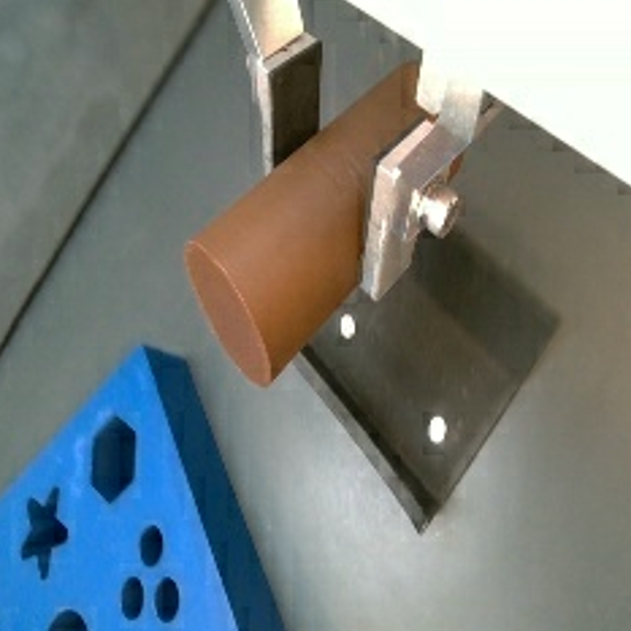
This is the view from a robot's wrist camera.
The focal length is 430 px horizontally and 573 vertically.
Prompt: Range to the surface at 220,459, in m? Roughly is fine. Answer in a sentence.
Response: I'd say 0.31 m.

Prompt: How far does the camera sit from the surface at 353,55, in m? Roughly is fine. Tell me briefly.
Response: Depth: 0.34 m.

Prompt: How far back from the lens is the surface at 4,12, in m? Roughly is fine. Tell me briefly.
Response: Around 0.35 m.

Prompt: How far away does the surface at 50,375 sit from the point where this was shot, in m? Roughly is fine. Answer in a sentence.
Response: Its depth is about 0.39 m.

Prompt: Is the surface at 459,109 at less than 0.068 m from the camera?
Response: no

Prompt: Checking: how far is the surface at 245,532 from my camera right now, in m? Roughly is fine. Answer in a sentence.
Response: I'd say 0.29 m.

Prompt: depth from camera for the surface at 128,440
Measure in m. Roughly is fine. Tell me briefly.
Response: Depth: 0.32 m.

